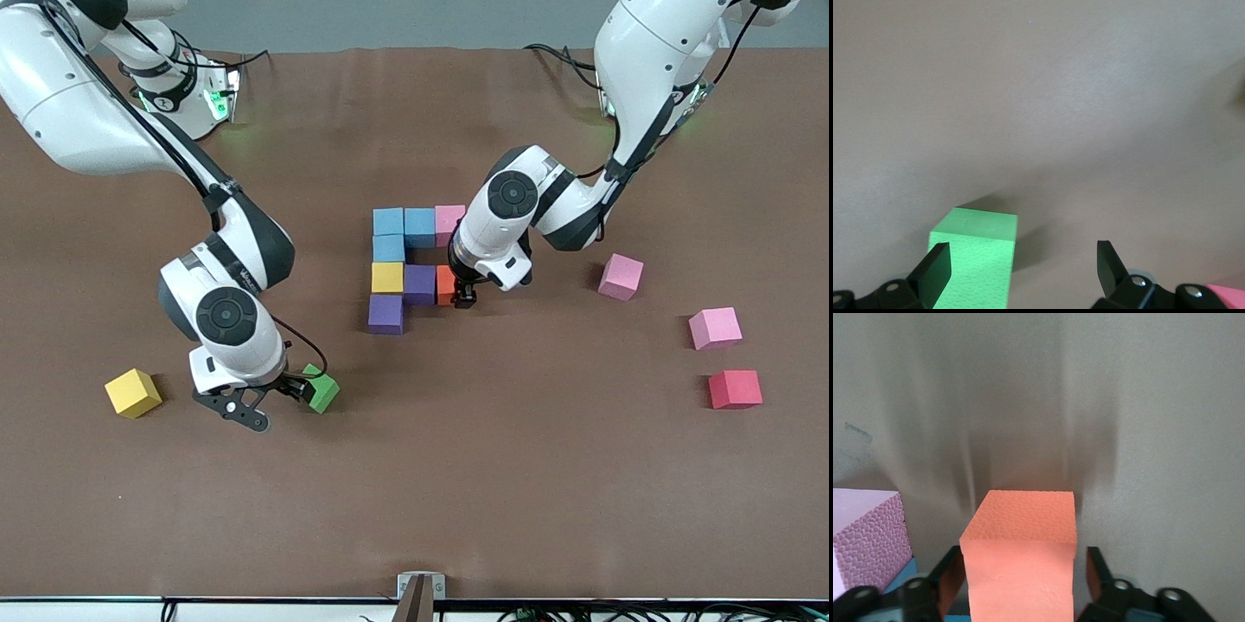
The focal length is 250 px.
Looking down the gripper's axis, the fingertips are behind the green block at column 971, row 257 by 1.2 centimeters.
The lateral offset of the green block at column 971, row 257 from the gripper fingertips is 3.8 centimeters left.
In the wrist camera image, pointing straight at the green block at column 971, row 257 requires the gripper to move down.
